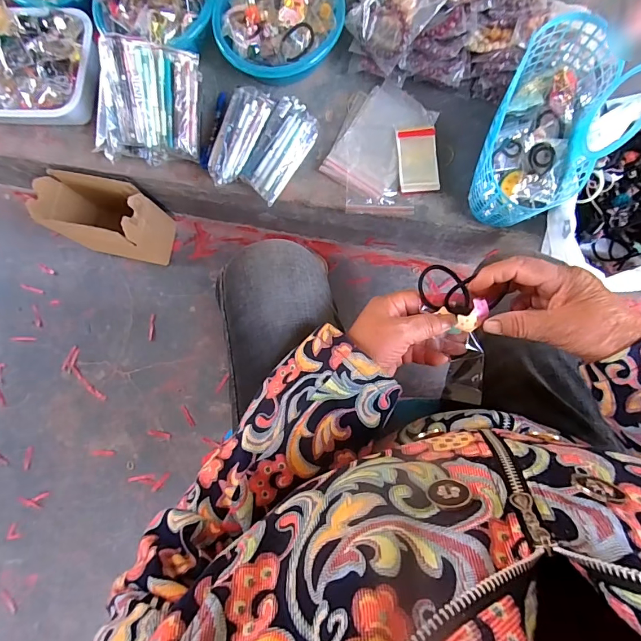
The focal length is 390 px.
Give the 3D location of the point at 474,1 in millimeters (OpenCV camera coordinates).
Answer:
(245, -508, 624)

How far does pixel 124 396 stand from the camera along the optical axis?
87.7 centimetres

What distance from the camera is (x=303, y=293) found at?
38.1 centimetres

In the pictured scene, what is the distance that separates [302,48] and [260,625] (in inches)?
30.59

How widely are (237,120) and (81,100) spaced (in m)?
0.301

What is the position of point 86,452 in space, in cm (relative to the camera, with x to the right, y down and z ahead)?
(-53.0, 29.9, 88.4)

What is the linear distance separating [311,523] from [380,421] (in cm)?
12.6

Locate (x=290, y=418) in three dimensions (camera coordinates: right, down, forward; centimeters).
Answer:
(-2.5, 8.0, 31.8)

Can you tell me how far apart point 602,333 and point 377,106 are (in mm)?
588

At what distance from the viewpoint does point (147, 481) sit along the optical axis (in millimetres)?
848

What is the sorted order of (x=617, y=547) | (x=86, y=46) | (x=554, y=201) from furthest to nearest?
(x=86, y=46) > (x=554, y=201) > (x=617, y=547)

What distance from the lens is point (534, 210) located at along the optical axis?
1.922ft

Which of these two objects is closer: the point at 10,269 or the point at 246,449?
the point at 246,449

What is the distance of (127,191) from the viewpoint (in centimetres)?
76.4

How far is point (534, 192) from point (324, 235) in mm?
395

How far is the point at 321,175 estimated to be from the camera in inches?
27.68

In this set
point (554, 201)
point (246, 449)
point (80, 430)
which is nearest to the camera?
point (246, 449)

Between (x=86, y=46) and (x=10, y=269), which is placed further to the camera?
(x=10, y=269)

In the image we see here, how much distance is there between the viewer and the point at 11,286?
927 millimetres

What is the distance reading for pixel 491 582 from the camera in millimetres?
144

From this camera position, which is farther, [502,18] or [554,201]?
[502,18]

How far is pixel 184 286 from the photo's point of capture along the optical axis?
0.908 meters

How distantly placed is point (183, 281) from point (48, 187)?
312 mm
